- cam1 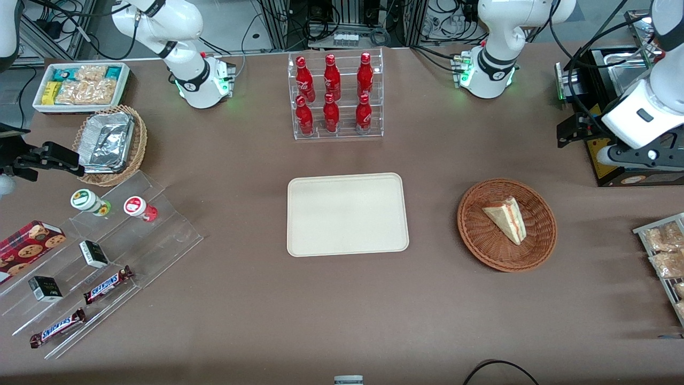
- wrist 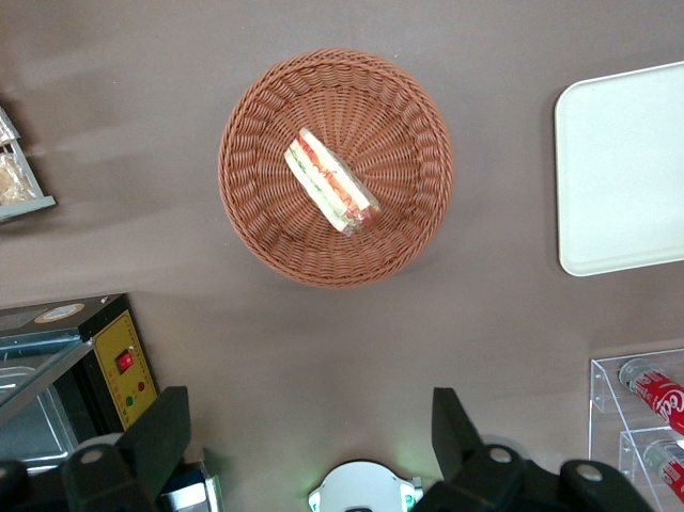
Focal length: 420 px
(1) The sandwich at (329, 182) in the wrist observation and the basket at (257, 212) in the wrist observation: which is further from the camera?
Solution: Of the sandwich at (329, 182) in the wrist observation and the basket at (257, 212) in the wrist observation, the one sitting further away is the basket.
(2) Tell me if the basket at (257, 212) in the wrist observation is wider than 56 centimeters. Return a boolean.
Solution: false
